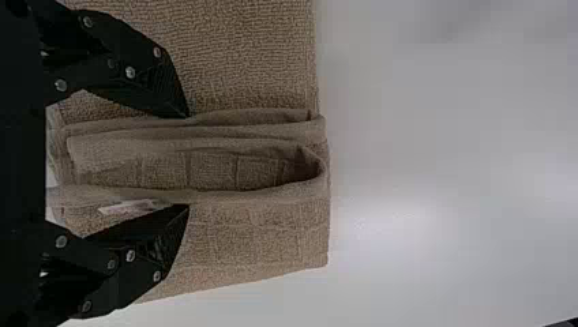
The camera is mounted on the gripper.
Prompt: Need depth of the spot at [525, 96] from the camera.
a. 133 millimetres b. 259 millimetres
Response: b.

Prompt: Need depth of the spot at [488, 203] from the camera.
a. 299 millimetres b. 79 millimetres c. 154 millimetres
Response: a.

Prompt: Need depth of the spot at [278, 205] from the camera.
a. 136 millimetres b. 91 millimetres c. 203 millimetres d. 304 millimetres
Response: c.

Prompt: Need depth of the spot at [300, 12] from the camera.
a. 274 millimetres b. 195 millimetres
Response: b.

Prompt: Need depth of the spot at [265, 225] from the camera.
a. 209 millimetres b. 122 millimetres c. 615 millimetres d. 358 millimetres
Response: a.

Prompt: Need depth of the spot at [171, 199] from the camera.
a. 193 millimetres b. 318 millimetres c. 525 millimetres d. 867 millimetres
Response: a.

